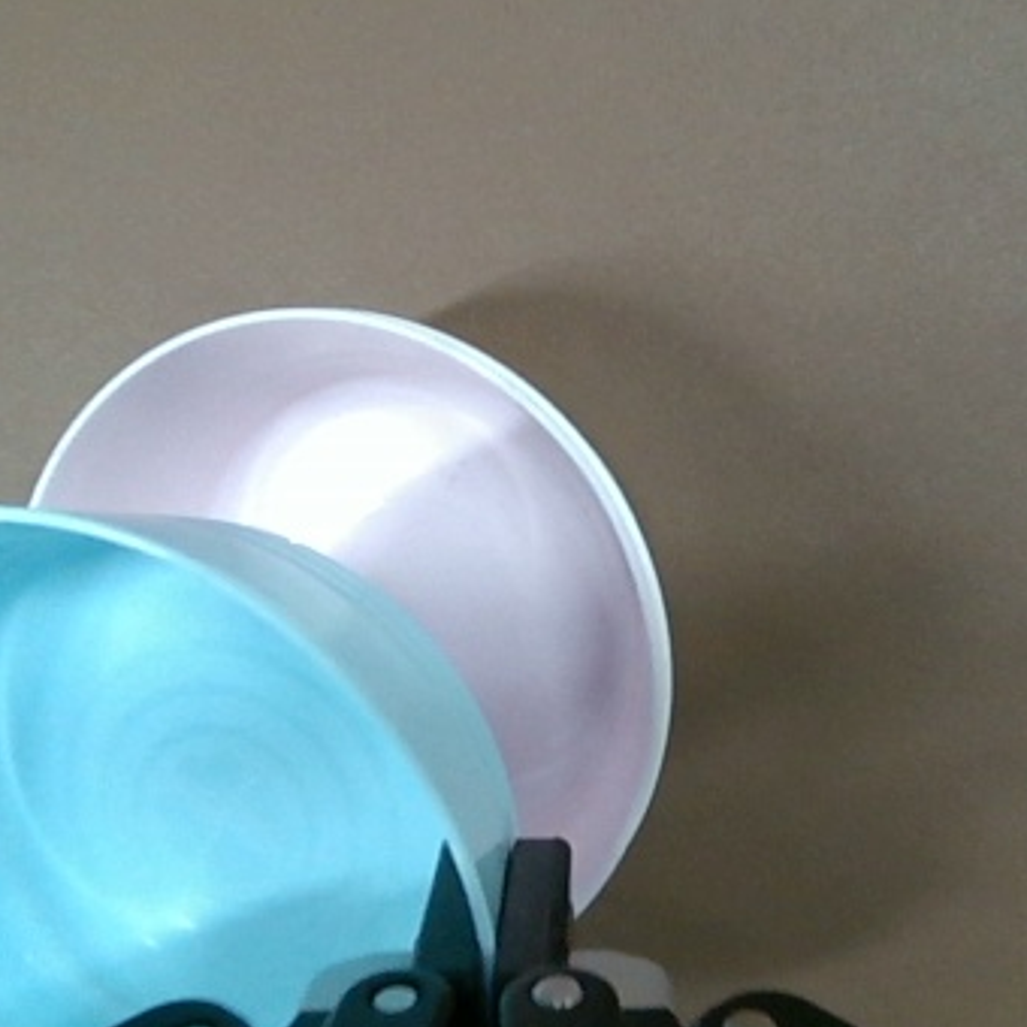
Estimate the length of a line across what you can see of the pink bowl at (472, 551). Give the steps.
True span ≈ 11.0 cm
Edges: (155, 351), (665, 729)
Span in the image = √((665 - 155)² + (729 - 351)²) = 635 px
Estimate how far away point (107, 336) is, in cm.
25.2
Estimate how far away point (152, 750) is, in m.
0.178
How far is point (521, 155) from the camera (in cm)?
22.4
